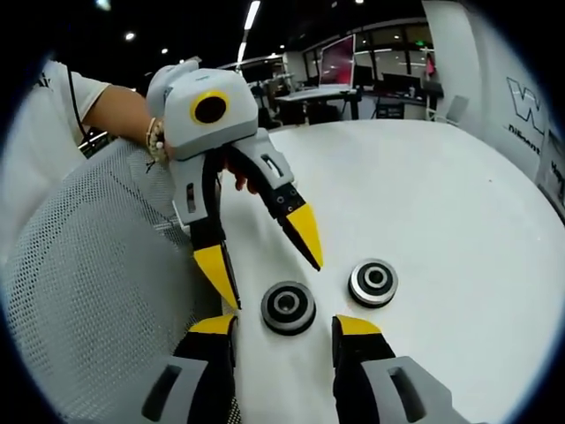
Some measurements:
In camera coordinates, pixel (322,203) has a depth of 24.1 cm.
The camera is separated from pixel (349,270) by 16.4 cm.
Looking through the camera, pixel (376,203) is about 22.6 cm away.
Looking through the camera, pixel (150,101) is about 8.9 cm away.
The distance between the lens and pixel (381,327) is 11.9 cm.
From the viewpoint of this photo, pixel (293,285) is 14.4 cm away.
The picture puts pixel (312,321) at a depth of 12.9 cm.
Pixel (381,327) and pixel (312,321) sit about 5.9 cm from each other.
